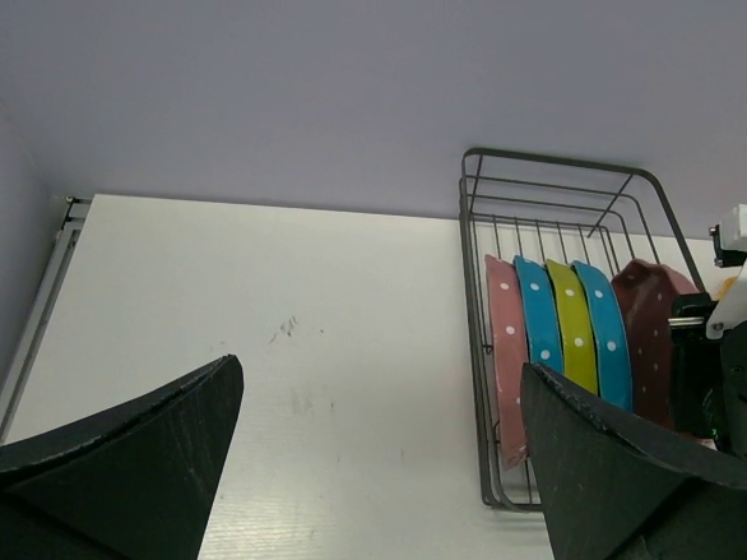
**If you covered the half of the photo that doesn't show the teal plate at (603, 309), which half would stay visible, left or right?
[a] right [b] left**
[a]

**Would a gripper starting at the left edge of the image have more or less risk of hitting the teal plate at (603, 309) than one at the right edge?
[a] less [b] more**
[a]

